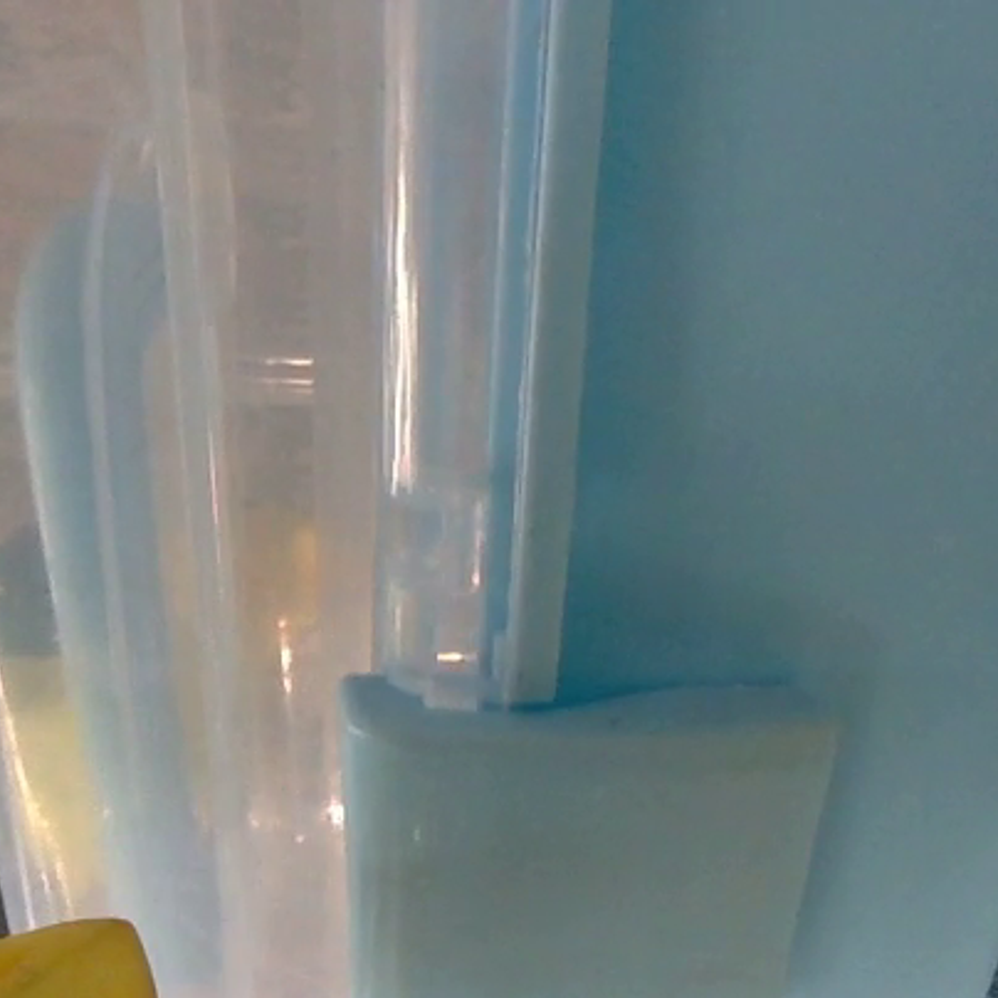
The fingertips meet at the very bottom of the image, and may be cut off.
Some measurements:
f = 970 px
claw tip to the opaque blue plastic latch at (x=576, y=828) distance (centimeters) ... 2.0
